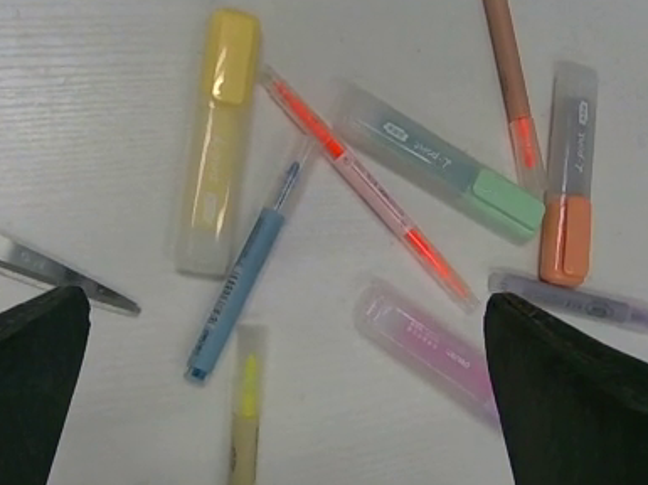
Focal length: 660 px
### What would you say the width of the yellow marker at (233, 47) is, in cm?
2.3 centimetres.

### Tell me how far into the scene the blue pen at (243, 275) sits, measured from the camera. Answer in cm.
28.4 centimetres.

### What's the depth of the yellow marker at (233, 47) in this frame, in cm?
28.4 centimetres.

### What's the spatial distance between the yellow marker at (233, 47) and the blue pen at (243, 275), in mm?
98 millimetres.

